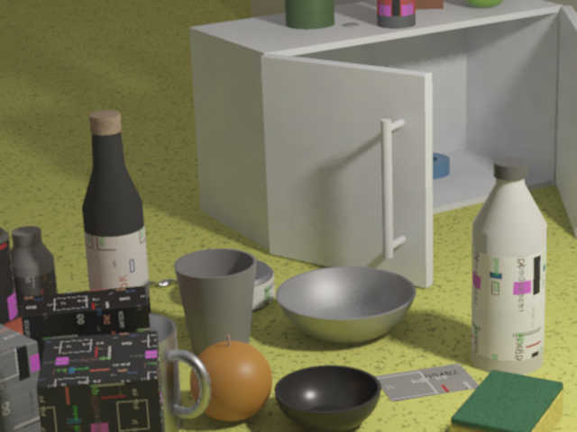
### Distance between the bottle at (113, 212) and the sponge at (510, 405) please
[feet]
Approximately 1.4 ft

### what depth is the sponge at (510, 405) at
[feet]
Approximately 3.8 ft

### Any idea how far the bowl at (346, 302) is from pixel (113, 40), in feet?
Approximately 4.9 ft

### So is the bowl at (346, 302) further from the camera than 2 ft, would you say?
Yes

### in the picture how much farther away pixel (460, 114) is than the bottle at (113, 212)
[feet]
Approximately 2.0 ft

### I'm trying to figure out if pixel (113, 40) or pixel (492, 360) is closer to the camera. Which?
Pixel (492, 360)

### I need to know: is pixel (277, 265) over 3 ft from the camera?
Yes

